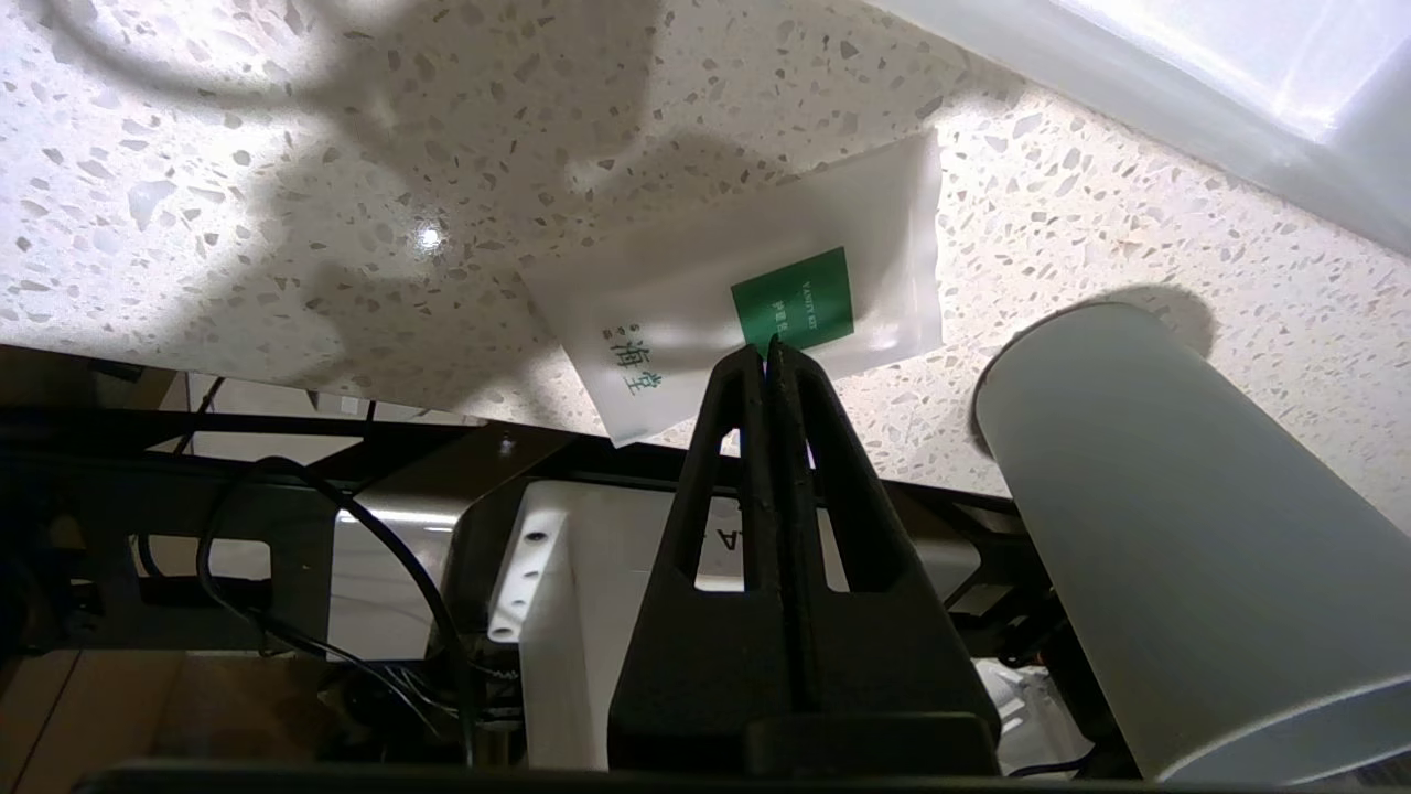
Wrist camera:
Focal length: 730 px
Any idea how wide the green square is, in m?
0.028 m.

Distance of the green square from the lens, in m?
0.175 m.

